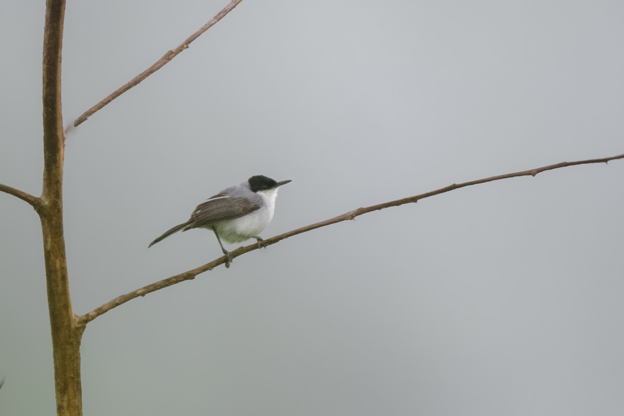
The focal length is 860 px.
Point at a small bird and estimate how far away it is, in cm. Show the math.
Position in the image: (235, 212)
Edges: (147, 247), (290, 181)
Size in the image = √((290 − 147)² + (247 − 181)²) = 157 px
Physical size ≈ 10.3 cm
Depth = focal length × physical size ÷ size in the image = 860 × 10.3 ÷ 157 = 56.4 cm
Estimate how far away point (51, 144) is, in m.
0.383
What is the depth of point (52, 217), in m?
0.384
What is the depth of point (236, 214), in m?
0.557
